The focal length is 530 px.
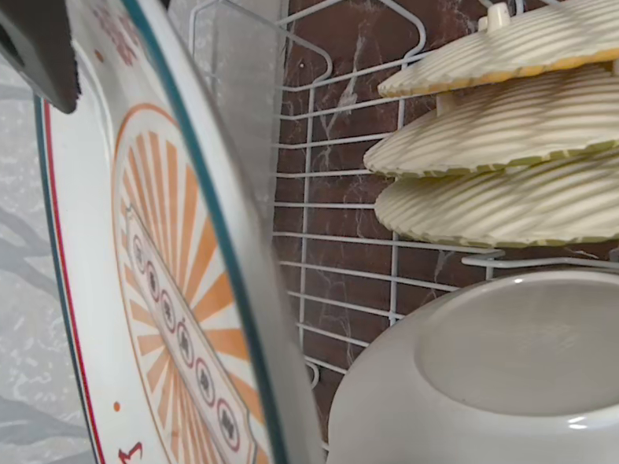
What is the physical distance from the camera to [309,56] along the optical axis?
516 mm

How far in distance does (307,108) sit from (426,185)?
0.331 meters

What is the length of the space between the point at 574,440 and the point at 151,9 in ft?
0.553

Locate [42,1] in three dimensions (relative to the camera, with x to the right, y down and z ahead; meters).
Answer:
(-0.048, -0.039, 0.098)

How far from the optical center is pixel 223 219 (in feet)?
0.230

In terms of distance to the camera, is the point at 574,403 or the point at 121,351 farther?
the point at 121,351

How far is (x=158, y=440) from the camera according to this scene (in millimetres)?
183

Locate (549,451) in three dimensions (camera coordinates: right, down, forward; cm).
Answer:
(7.8, 6.6, 16.9)

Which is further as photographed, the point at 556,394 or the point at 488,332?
the point at 488,332

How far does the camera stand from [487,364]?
0.709 feet

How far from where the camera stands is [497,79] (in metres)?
0.171

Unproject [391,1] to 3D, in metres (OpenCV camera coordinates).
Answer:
(0.066, -0.173, 0.421)

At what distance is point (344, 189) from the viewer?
1.550 ft

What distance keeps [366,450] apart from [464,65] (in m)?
0.141

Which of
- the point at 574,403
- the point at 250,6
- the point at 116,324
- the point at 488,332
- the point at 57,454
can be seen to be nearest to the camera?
the point at 574,403

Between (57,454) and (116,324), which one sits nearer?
(116,324)

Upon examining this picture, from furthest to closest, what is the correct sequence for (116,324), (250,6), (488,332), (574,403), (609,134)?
1. (250,6)
2. (488,332)
3. (116,324)
4. (574,403)
5. (609,134)

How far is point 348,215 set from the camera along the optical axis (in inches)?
18.39

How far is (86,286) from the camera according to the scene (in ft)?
0.703

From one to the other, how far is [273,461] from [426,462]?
5.40 inches

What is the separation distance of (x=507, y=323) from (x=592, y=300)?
1.50 inches

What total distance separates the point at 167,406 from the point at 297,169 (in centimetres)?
37.4

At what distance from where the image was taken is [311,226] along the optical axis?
0.510 meters
